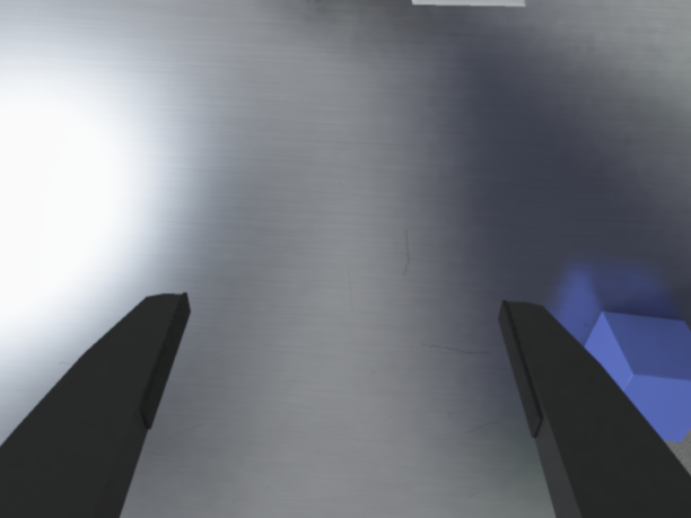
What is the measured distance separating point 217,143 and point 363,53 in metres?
0.071

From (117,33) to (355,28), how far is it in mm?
88

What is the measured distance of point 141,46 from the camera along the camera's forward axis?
216 millimetres

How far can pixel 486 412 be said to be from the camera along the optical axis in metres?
0.329

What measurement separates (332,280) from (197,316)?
0.075 meters

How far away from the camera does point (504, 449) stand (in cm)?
34.9

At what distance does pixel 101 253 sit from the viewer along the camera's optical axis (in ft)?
0.897

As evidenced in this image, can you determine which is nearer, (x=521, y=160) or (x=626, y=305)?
(x=521, y=160)

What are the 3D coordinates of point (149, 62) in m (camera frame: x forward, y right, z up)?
(0.220, -0.075, 0.075)

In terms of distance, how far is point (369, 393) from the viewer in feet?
1.062

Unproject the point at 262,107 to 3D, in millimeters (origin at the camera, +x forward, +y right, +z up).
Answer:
(228, -33, 60)

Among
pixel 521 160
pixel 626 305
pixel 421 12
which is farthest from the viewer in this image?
pixel 626 305

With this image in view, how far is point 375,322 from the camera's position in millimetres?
292

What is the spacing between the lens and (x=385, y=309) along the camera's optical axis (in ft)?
0.941

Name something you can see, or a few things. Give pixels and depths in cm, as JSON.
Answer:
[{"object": "cube", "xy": [656, 369], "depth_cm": 25.1}]

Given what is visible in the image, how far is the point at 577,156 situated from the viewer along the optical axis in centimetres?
23.5

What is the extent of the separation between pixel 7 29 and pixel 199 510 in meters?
0.325

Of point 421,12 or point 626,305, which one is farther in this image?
point 626,305
